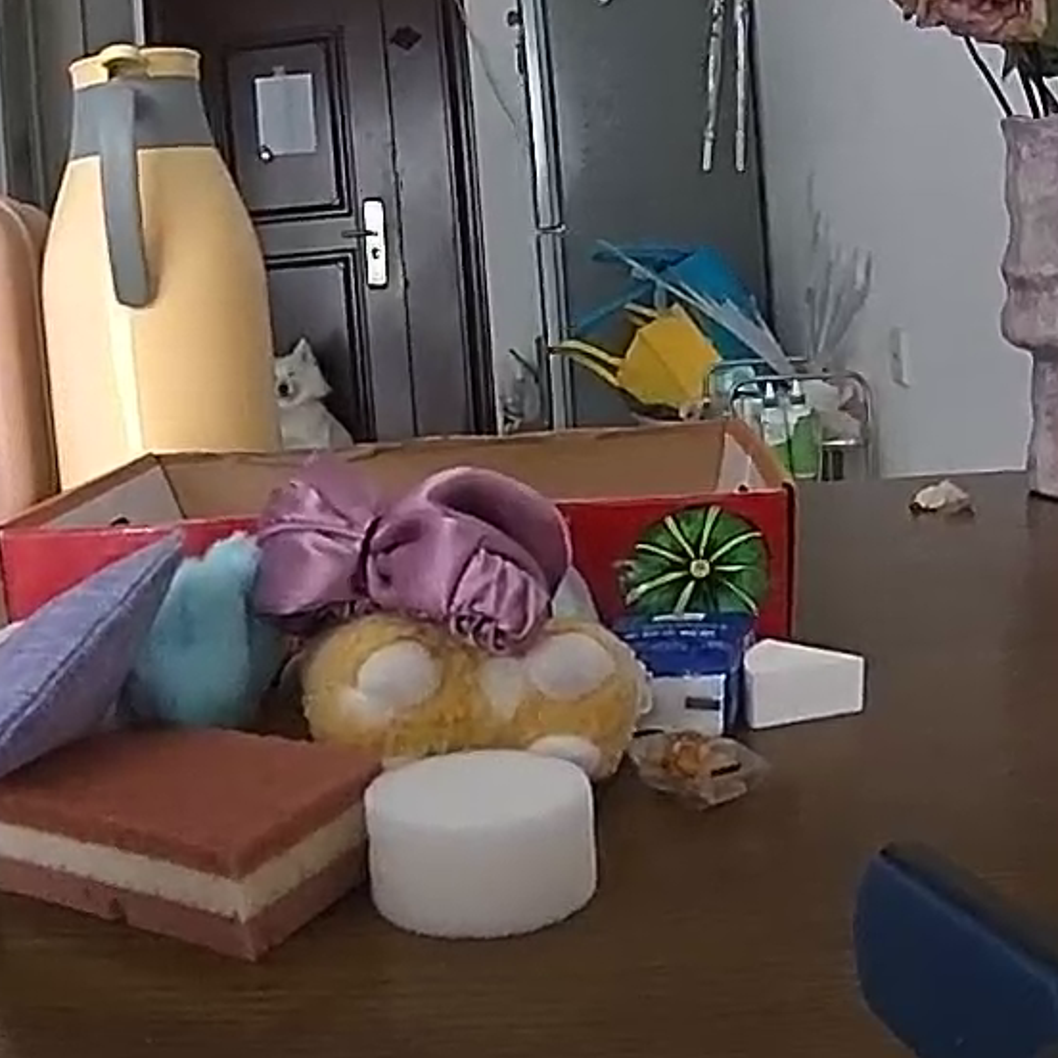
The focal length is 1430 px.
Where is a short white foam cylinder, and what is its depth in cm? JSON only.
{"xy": [478, 846], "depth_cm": 33.3}
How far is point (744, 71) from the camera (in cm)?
314.4
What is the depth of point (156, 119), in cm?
79.0
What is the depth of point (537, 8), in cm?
317.2
